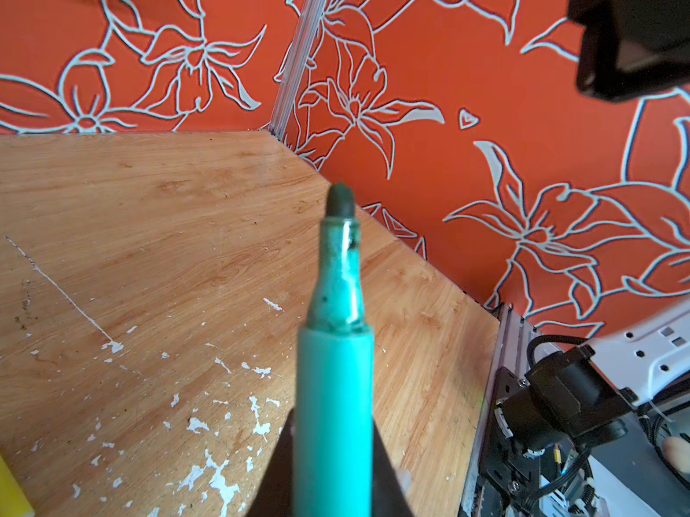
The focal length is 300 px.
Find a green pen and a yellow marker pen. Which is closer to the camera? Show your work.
Green pen: at (334, 422), depth ≈ 5.1 cm
Yellow marker pen: at (0, 493), depth ≈ 18.8 cm
Compare the depths: 5.1 < 18.8
Answer: green pen
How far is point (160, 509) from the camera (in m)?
0.220
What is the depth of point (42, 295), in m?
0.289
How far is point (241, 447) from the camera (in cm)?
26.8
